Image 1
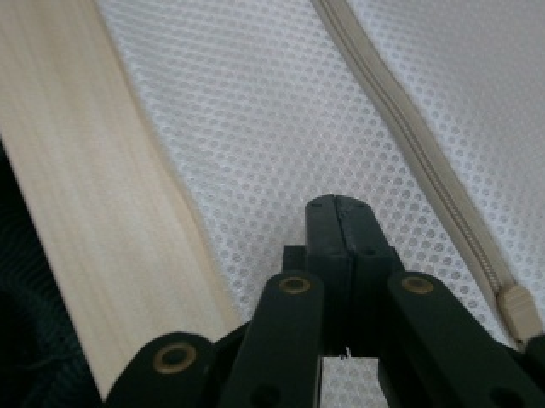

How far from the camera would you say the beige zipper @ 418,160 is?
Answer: 12.9 centimetres from the camera.
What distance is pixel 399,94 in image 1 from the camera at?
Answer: 13.4 centimetres, roughly.
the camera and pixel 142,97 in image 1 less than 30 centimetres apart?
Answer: yes
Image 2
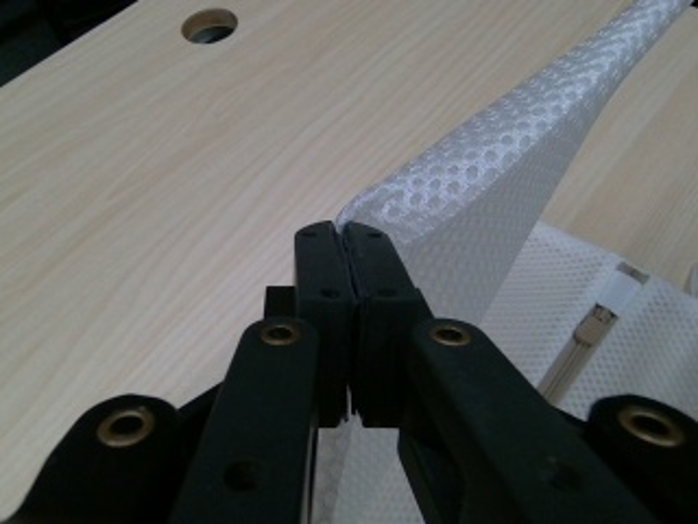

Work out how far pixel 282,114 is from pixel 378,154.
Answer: Straight line: 8.0 centimetres.
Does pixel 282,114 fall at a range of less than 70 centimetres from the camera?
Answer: yes
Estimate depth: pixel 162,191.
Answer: Close to 31.2 centimetres.
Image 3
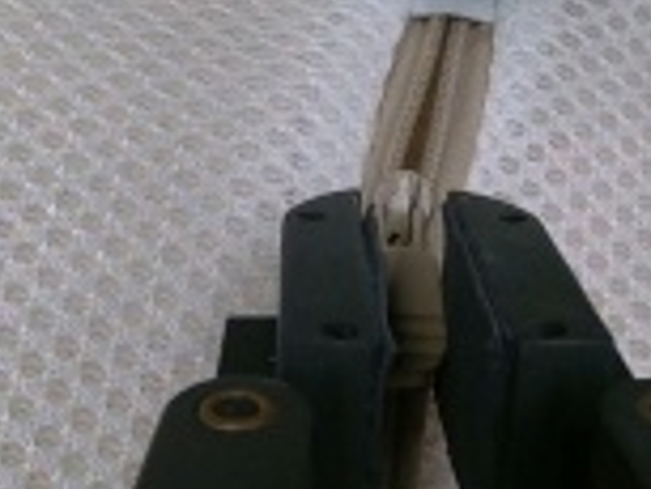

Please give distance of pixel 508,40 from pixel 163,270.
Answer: Straight line: 5.9 centimetres.
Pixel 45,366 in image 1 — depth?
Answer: Its depth is about 15.2 centimetres.
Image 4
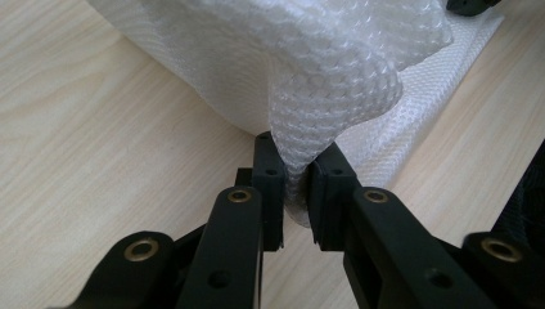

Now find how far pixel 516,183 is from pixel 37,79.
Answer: About 30.6 centimetres apart.
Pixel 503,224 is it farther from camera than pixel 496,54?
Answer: no
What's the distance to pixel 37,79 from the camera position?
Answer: The camera is 17.2 centimetres from pixel 37,79.
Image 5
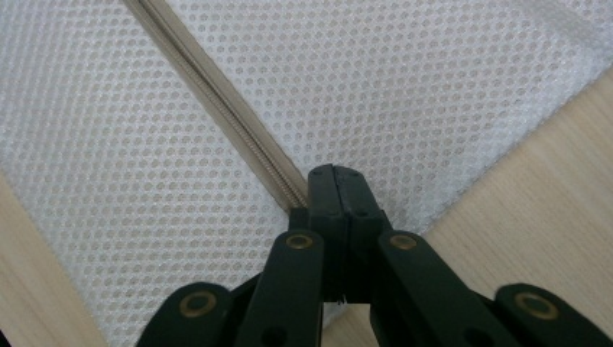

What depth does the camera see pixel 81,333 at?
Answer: I'd estimate 11.5 centimetres.
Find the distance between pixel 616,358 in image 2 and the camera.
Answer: About 25.9 centimetres.
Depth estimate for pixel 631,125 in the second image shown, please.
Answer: 34.0 centimetres or so.
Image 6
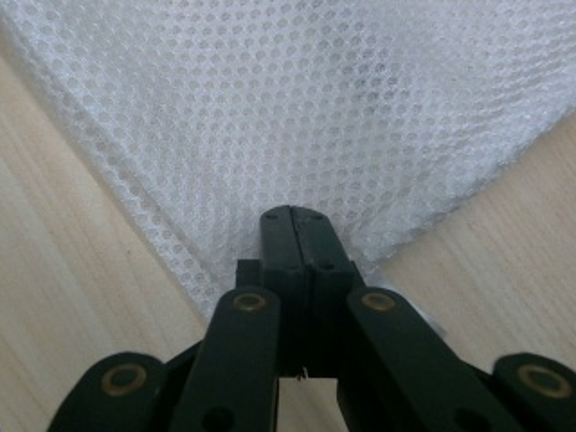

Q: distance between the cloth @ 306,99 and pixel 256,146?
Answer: About 1.8 centimetres.
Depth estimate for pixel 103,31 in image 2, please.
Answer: The camera is 39.9 centimetres from pixel 103,31 in image 2.
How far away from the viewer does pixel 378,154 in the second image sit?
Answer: Pixel 378,154 in the second image sits about 32.7 centimetres away.
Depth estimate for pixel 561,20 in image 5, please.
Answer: Roughly 12.1 centimetres from the viewpoint.
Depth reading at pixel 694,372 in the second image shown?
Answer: Approximately 25.6 centimetres.
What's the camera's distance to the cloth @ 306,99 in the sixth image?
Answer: Close to 10.5 centimetres.
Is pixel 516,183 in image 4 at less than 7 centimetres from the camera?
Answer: no
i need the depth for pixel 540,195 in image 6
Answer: Around 12.2 centimetres.
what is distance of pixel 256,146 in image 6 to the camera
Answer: Roughly 10.4 centimetres from the viewpoint.
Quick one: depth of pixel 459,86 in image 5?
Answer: The camera is 10.3 centimetres from pixel 459,86 in image 5.
